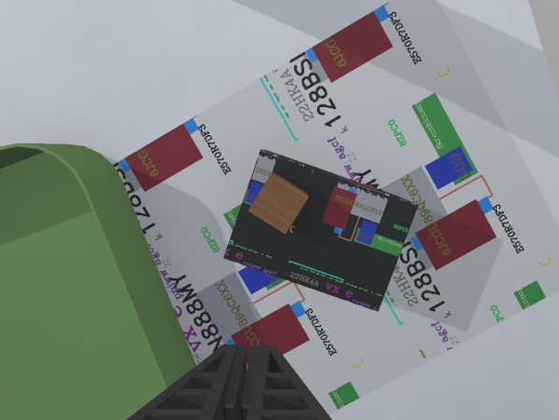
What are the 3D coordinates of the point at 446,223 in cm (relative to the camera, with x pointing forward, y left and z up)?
(43.3, -12.8, -1.1)

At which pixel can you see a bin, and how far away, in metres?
(68, 294), 0.441 metres

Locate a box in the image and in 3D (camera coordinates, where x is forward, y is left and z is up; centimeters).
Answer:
(326,233), at (35.6, -2.9, -1.5)

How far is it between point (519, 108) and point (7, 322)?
426 mm

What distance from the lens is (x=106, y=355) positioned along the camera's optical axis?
44.5 centimetres

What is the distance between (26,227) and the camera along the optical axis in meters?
0.435

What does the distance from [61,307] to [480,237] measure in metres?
0.329

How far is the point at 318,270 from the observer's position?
0.359 metres

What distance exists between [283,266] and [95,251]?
0.164m

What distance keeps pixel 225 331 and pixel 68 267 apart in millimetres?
132

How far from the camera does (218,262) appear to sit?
439 mm

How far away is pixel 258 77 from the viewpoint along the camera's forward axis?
1.390 feet

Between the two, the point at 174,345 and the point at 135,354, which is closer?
the point at 174,345

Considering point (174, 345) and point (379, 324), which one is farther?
point (379, 324)

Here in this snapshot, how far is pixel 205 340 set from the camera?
446 millimetres

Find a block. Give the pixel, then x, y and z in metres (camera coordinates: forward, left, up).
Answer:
[278,202], at (0.329, 0.001, 0.004)

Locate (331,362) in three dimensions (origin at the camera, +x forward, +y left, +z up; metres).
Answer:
(0.446, -0.041, -0.120)

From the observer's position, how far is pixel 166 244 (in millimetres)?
438

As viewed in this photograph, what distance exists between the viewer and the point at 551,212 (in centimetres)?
43.1
